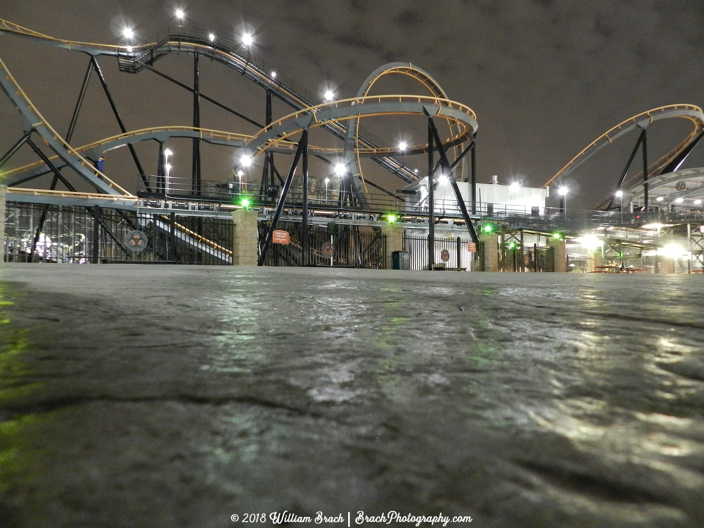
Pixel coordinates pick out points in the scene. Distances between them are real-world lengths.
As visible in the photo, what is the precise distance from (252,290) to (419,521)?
2.86 metres

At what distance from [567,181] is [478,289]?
138 ft

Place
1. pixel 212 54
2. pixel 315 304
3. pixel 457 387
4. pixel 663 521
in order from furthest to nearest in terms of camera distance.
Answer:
pixel 212 54 > pixel 315 304 > pixel 457 387 > pixel 663 521

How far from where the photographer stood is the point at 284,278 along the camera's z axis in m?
5.02

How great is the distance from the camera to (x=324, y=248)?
66.5 feet

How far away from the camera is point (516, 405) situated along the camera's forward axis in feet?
2.10

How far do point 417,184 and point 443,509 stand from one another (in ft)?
113

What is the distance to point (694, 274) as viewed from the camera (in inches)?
420

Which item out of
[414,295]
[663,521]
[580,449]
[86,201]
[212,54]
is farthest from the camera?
[212,54]

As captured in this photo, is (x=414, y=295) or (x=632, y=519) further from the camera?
(x=414, y=295)

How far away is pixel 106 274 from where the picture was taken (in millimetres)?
4543

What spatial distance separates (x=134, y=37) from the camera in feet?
85.6

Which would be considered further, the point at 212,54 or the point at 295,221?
the point at 212,54

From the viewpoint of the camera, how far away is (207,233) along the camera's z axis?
2766 centimetres

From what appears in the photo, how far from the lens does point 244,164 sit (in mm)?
25031

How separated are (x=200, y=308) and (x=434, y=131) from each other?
20.0 metres

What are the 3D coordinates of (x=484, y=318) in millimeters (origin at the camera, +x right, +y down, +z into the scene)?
(580, 239, 1724)

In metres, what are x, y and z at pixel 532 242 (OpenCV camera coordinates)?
(15.92, -1.87, 34.91)

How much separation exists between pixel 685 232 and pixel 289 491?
38.9 meters

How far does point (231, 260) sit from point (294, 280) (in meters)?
18.7

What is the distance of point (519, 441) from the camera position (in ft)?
1.67

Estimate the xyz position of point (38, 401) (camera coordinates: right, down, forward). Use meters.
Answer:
(-0.50, 0.22, 0.63)

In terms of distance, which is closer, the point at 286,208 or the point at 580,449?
the point at 580,449
